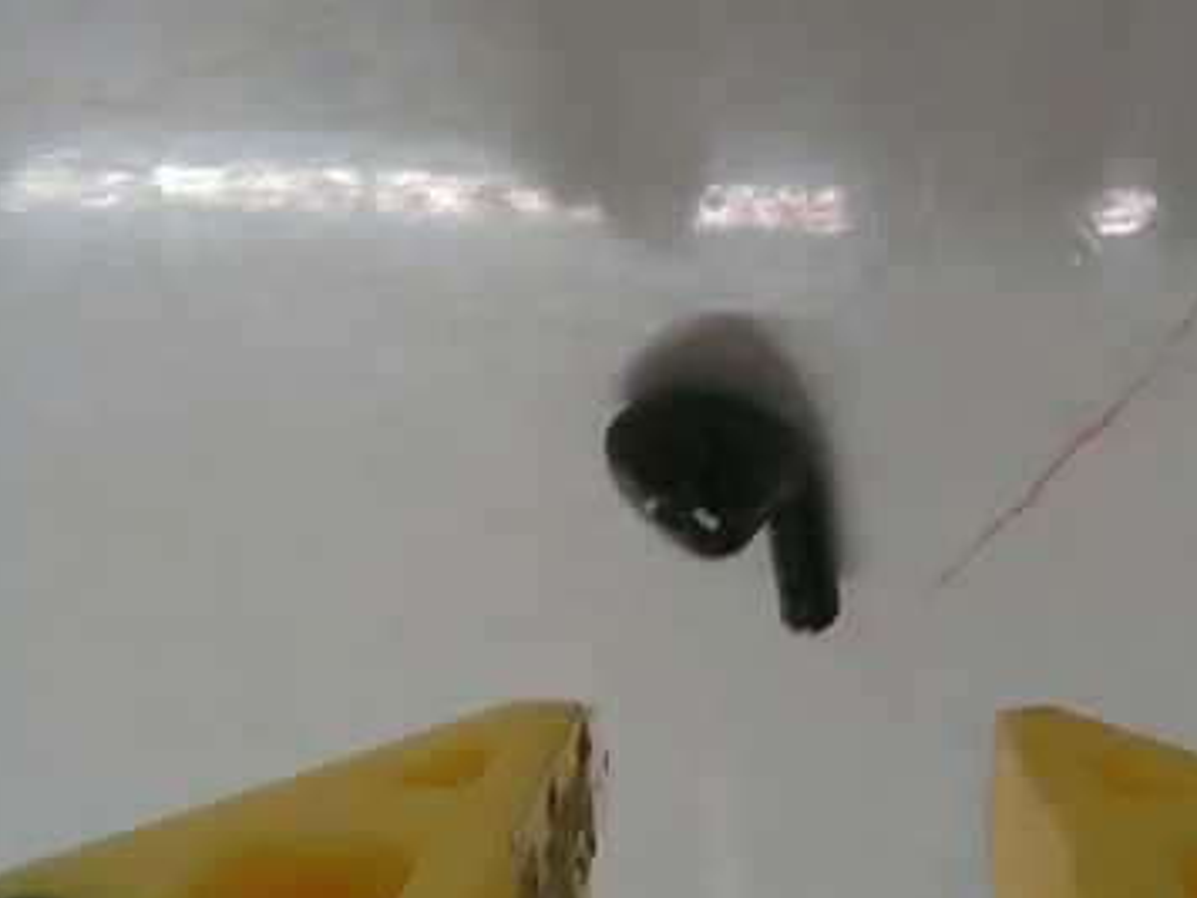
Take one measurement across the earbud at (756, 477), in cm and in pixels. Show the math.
Physical size ≈ 1.4 cm
Edge pixels: (698, 554), (791, 431)
Apparent size = √((791 - 698)² + (554 - 431)²) = 154 px
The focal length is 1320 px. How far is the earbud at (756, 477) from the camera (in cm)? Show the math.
Distance = focal length · physical size / apparent size = 1320 · 1.4 / 154 = 12.0 cm
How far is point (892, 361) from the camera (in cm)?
12.0
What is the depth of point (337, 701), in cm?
15.1
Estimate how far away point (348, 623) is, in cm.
14.3
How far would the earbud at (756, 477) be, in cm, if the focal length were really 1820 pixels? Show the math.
Distance = focal length · physical size / apparent size = 1820 · 1.4 / 154 = 16.5 cm
